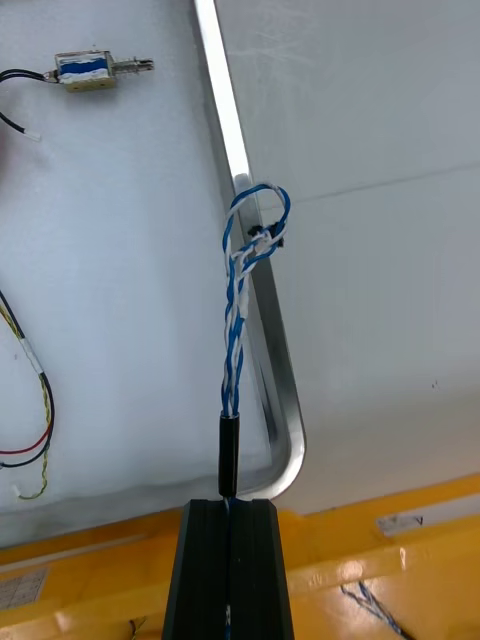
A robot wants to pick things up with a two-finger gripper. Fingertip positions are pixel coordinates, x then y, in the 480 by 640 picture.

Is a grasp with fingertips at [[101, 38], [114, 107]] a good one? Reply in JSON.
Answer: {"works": true}

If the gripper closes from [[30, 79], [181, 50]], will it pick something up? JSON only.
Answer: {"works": true}

